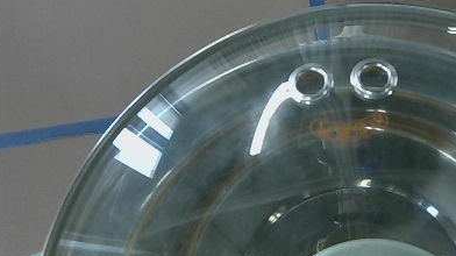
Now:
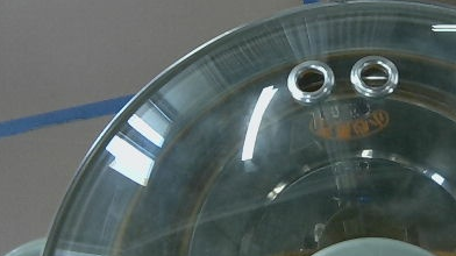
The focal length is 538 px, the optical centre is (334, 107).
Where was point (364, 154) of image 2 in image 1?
[363, 183]
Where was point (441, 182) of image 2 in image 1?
[435, 214]
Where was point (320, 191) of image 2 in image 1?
[319, 217]
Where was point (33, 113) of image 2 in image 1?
[46, 125]
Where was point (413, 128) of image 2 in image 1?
[412, 163]
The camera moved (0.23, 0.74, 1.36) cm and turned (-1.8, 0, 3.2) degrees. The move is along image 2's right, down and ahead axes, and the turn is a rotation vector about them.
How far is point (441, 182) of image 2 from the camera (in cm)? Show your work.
In image 1: (435, 214)
Lens distortion: small
With the camera's turn undone = (435, 214) rotated by (1.8, 0, -3.2) degrees = (440, 191)
Disparity in y = 191 - 182 = 9 px, too small to triangulate
Depth by eye ≈ 27.6 cm
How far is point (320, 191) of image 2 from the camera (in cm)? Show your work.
In image 1: (319, 217)
Lens distortion: small
With the camera's turn undone = (319, 217) rotated by (1.8, 0, -3.2) degrees = (325, 200)
Disparity in y = 200 - 191 = 9 px, too small to triangulate
Depth by eye ≈ 28.2 cm
